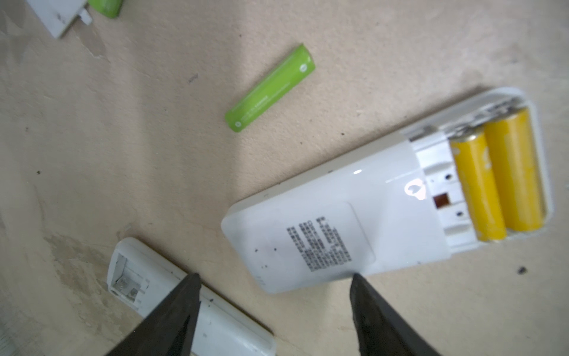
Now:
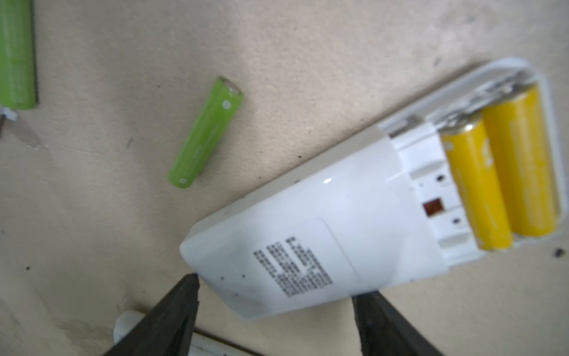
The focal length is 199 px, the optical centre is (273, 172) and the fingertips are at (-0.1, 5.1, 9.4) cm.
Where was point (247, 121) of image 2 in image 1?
[308, 90]
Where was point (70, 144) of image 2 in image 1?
[133, 63]
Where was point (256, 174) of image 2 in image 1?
[299, 139]
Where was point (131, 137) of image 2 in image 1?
[196, 73]
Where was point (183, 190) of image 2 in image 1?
[230, 135]
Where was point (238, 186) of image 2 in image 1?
[279, 145]
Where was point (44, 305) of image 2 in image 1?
[40, 214]
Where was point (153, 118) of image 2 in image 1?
[224, 63]
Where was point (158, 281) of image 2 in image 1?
[169, 216]
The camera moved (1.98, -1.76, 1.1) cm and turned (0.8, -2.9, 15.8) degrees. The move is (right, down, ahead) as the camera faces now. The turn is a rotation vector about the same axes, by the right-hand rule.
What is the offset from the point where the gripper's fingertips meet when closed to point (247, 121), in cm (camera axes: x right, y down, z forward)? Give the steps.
Match in image 1: (308, 90)
Lens distortion: small
With the camera's turn undone = (308, 90) rotated by (-0.8, 2.9, -15.8) degrees = (295, 85)
Parallax in x = 295 − 247 = 48 px
Pixels from centre = 295 − 273 = 22 px
Depth = (focal length × move right − pixels from centre × move ahead) / parallax = (199 × 1.98 − 22 × 1.1) / 48 = (394.02 − 24.2) / 48 = 369.82 / 48 = 7.7 cm
Right of the camera ≈ -1.0 cm
Down from the camera ≈ -1.8 cm
From the fingertips = (right, down, depth) − fingertips = (-1.0, -1.8, 7.7) − (-0.1, 5.1, 9.4) = (-0.9, -6.9, -1.7) cm
If I closed now, would that point be between the fingertips? no
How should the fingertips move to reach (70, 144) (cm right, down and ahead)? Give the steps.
Match in image 1: (133, 63)
Lens distortion: small
With the camera's turn undone = (133, 63) rotated by (-0.8, 2.9, -15.8) degrees = (126, 109)
Parallax in x = 126 − 70 = 56 px
Pixels from centre = 126 − 273 = -147 px
Depth = (focal length × move right − pixels from centre × move ahead) / parallax = (199 × 1.98 − (-147) × 1.1) / 56 = (394.02 − (-161.7)) / 56 = 555.72 / 56 = 9.9 cm
Right of the camera = (x − centre x) × depth / focal length = (70 − 273) × 9.9 / 199 = -10.1 cm
Down from the camera = (y − centre y) × depth / focal length = (144 − 172) × 9.9 / 199 = -1.4 cm
From the fingertips = (right, down, depth) − fingertips = (-10.1, -1.4, 9.9) − (-0.1, 5.1, 9.4) = (-10.0, -6.5, 0.5) cm
If I closed now, would that point be between the fingertips? no
